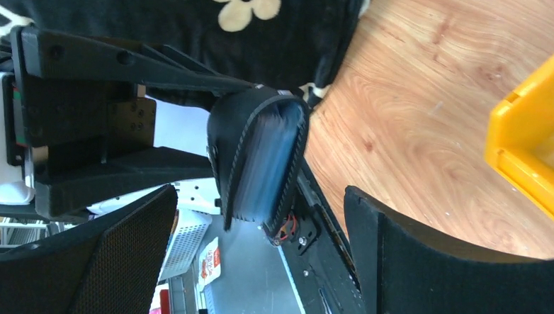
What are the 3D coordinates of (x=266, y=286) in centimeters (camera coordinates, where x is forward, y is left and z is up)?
(59.7, 2.0, -25.2)

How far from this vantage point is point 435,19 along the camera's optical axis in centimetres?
38.2

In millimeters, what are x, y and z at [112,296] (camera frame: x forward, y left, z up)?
(89, 49, -41)

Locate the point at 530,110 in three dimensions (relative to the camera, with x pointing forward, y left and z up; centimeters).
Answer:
(23.1, -19.1, 3.5)

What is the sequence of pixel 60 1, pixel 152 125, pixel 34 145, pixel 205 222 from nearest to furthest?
pixel 34 145 → pixel 152 125 → pixel 60 1 → pixel 205 222

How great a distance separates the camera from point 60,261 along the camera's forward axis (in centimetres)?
6.7

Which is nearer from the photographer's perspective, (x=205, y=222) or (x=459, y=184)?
(x=459, y=184)

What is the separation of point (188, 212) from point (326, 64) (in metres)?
0.565

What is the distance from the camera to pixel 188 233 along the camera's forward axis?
2.880ft

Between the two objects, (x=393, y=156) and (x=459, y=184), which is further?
(x=393, y=156)

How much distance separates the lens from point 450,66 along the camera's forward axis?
0.355 metres

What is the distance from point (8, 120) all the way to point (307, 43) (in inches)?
15.94

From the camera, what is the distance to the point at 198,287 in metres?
0.916

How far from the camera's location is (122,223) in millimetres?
95

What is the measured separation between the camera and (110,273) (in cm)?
8.8

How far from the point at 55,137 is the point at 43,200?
35 millimetres

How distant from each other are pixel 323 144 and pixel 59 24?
0.413 meters

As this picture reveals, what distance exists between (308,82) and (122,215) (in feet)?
1.543

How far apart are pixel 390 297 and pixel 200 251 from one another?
93.0 cm

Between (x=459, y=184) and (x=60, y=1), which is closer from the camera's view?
(x=459, y=184)

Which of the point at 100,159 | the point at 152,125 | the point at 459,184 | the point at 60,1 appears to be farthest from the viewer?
the point at 60,1

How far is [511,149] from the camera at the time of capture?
10.13 inches

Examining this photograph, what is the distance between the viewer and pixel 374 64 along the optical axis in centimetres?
45.7
